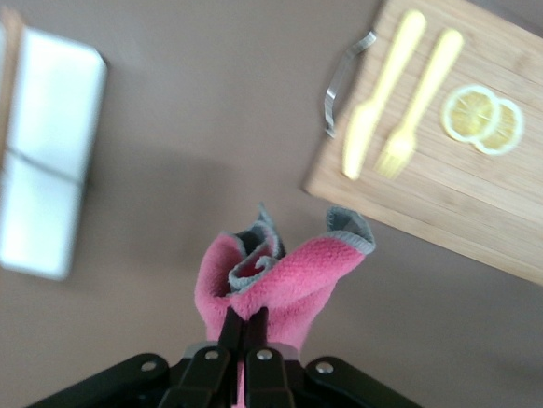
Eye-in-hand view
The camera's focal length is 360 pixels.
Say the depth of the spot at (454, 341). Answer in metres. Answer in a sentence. The camera sees the spot at (454, 341) at a depth of 0.449 m.
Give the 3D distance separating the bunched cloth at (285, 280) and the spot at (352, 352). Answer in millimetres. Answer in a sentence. The distance of the bunched cloth at (285, 280) from the spot at (352, 352) is about 339 mm.
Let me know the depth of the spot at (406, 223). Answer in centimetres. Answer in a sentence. The camera sees the spot at (406, 223) at a depth of 40.8 cm.
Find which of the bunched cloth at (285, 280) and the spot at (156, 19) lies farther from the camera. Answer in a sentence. Checking the bunched cloth at (285, 280) against the spot at (156, 19), the farther from the camera turns out to be the spot at (156, 19).
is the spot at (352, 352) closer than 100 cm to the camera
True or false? True.
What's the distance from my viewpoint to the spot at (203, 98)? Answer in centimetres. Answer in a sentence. Looking through the camera, the spot at (203, 98) is about 37.3 cm away.
